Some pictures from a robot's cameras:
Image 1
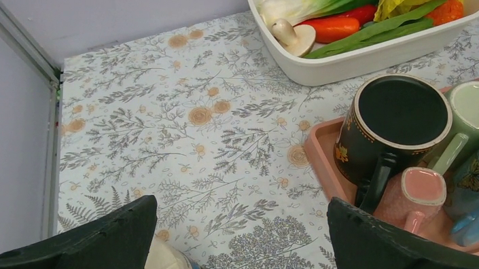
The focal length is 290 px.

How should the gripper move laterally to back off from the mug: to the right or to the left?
left
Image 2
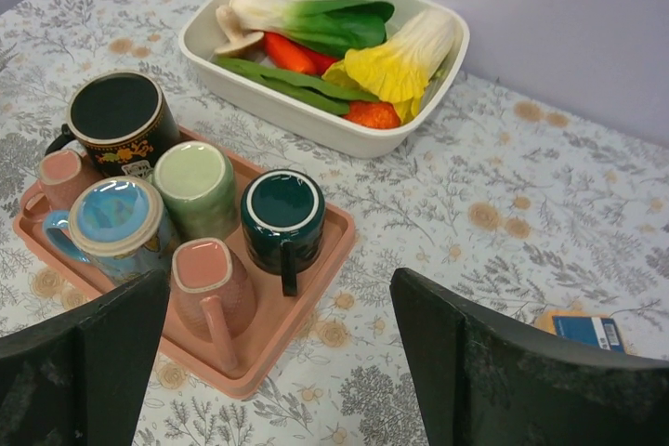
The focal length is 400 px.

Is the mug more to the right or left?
left
